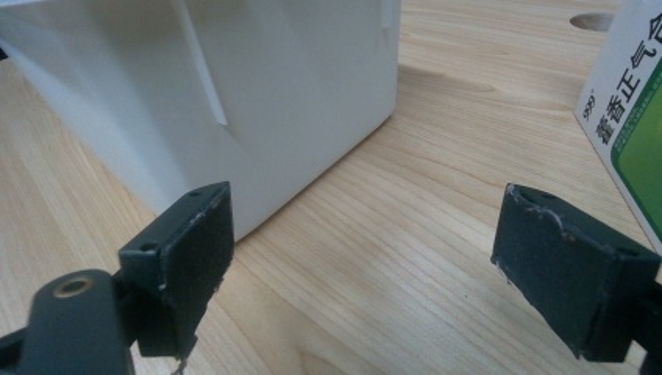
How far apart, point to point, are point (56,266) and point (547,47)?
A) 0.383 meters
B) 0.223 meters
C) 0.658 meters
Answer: A
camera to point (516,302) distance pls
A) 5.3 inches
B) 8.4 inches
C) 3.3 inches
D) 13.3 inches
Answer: A
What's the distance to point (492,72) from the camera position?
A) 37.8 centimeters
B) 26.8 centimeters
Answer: B
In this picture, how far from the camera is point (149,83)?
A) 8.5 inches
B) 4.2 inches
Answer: B
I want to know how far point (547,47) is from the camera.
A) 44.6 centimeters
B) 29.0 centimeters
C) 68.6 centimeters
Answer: B
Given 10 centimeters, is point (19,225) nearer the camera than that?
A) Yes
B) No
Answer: B
